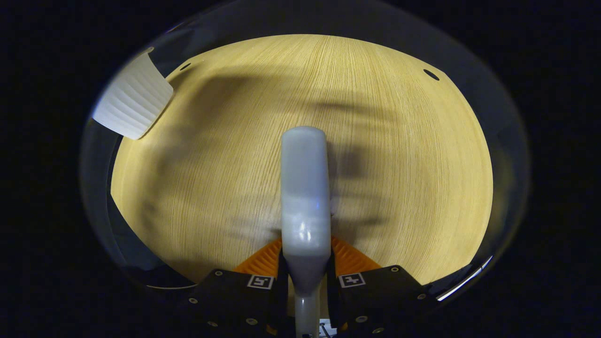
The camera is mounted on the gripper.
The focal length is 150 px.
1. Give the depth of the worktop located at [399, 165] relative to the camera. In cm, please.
~15.5cm.
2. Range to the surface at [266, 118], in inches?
~6.5in.
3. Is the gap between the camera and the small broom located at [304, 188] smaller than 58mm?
Nope.
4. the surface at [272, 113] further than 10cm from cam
Yep.
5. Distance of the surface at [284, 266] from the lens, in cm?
~9.5cm.
